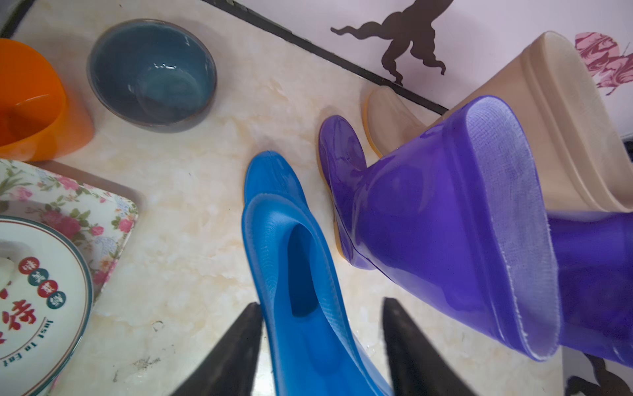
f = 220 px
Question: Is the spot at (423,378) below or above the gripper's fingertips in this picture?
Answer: Below.

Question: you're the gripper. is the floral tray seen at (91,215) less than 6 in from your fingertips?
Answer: No.

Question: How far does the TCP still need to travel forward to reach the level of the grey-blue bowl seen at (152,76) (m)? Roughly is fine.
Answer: 0.30

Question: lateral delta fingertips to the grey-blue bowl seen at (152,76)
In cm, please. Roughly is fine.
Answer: left 24

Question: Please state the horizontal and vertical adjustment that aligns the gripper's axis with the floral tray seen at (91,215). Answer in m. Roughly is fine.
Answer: left 0.30, then down 0.07

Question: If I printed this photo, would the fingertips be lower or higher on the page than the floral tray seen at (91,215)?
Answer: Lower.

